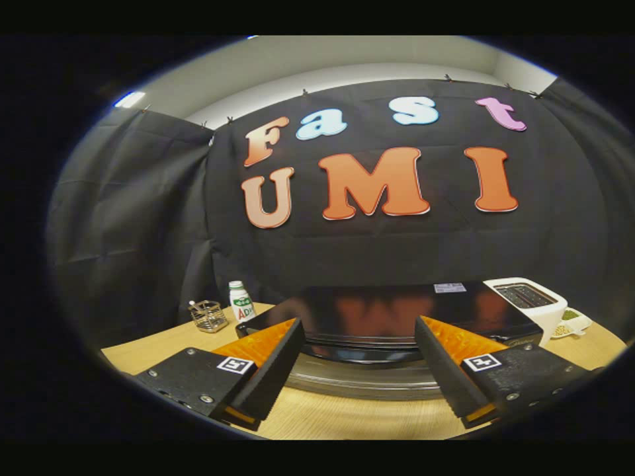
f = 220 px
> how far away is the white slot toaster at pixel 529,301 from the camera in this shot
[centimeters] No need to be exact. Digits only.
24
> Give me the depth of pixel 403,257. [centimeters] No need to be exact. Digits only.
68
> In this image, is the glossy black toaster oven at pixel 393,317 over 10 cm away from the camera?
Yes
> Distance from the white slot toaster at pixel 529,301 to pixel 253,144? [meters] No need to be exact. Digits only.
1.24
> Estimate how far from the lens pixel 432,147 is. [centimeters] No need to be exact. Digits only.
61
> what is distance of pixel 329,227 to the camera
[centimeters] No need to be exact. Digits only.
80
